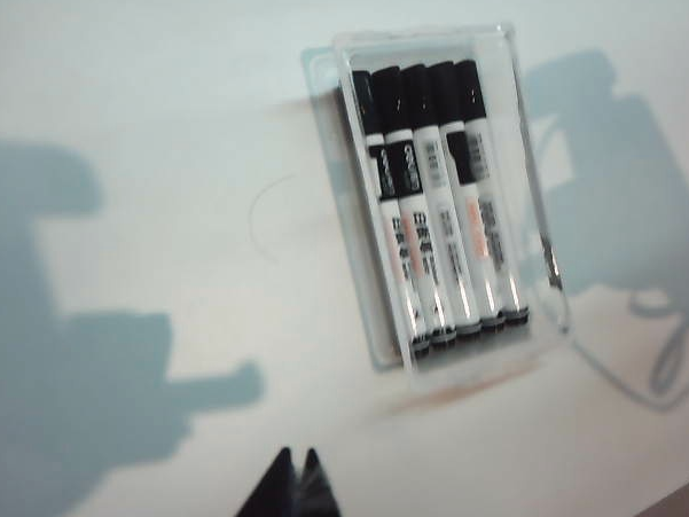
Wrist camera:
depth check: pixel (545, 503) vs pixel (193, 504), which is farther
pixel (545, 503)
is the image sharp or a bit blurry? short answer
a bit blurry
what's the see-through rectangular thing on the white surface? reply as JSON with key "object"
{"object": "clear plastic box"}
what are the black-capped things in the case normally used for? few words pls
writing on whiteboards
